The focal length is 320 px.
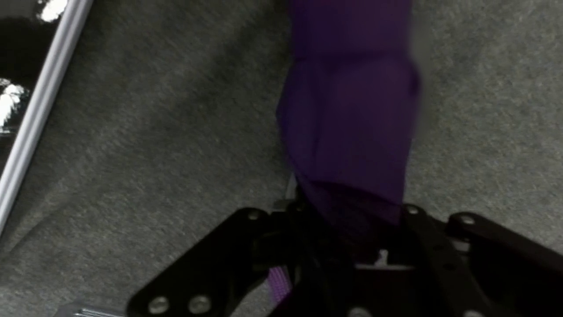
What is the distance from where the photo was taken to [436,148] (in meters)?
0.18

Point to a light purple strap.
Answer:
[279, 284]

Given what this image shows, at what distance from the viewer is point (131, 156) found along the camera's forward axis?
0.521 feet

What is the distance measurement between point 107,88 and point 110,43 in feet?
0.06

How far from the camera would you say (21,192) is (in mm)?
156

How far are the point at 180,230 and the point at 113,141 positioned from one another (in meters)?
0.06

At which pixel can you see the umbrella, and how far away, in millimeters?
[351,119], 108 millimeters

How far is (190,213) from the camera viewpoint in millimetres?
172

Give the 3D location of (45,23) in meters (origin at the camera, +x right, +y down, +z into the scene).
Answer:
(-0.093, -0.054, 0.128)

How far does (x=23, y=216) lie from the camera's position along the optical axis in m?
0.16

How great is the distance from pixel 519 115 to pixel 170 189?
0.20m

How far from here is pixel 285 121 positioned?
12.2cm

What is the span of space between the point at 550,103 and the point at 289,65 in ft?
0.50

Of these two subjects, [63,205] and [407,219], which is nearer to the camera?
[407,219]

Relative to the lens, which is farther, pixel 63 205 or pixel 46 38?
pixel 63 205

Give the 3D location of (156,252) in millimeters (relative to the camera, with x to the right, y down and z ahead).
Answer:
(-69, 51, 176)

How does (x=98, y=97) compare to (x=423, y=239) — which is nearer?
(x=423, y=239)

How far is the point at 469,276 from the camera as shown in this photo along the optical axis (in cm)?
8.5

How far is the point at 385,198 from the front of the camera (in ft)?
0.36
